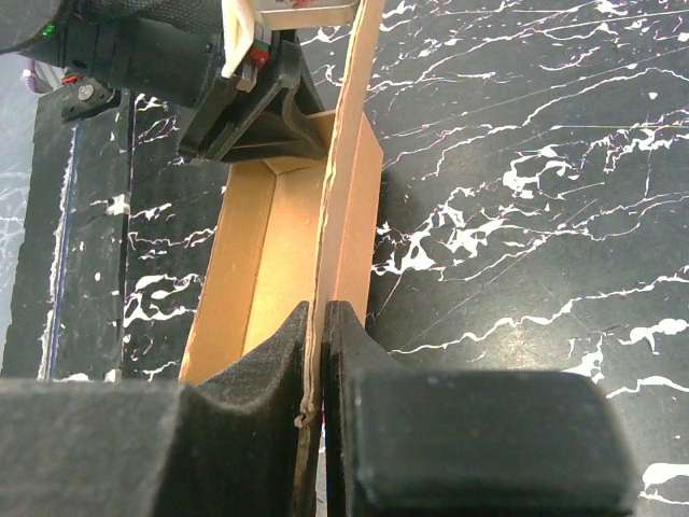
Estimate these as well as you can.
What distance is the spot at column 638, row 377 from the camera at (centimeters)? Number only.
22.6
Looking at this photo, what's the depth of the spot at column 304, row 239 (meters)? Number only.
0.304
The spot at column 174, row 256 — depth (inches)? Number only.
13.6
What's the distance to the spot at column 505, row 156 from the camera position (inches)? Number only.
11.4
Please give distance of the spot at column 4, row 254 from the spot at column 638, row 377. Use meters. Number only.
0.531
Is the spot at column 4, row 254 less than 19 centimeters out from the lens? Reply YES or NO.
NO.
